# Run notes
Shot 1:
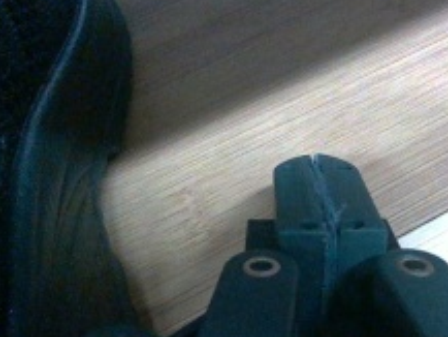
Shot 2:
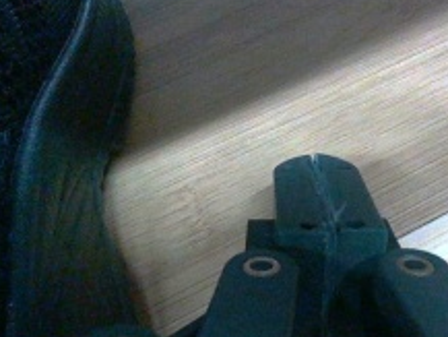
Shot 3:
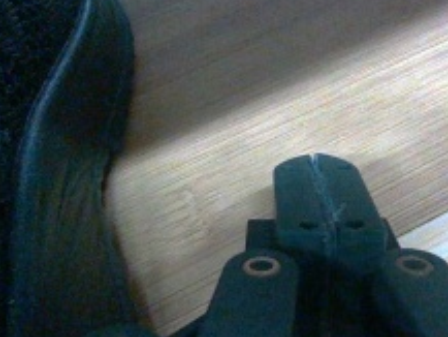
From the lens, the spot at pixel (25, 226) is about 92 millimetres away.
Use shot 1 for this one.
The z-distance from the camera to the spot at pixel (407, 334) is 57 millimetres.
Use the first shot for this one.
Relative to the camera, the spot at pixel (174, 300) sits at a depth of 112 millimetres.
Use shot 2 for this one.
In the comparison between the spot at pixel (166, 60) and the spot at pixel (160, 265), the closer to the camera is the spot at pixel (160, 265).
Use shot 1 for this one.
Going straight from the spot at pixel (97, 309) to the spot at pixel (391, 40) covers 114 millimetres.
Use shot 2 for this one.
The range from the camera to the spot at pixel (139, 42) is 168 millimetres.
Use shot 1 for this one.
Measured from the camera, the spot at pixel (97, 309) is 92 millimetres away.
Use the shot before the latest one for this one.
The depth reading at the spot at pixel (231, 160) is 130 millimetres.
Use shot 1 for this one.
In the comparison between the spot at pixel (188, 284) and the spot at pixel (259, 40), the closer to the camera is the spot at pixel (188, 284).
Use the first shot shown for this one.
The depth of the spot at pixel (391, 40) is 139 millimetres.
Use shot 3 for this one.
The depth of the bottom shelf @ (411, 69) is 132 millimetres.
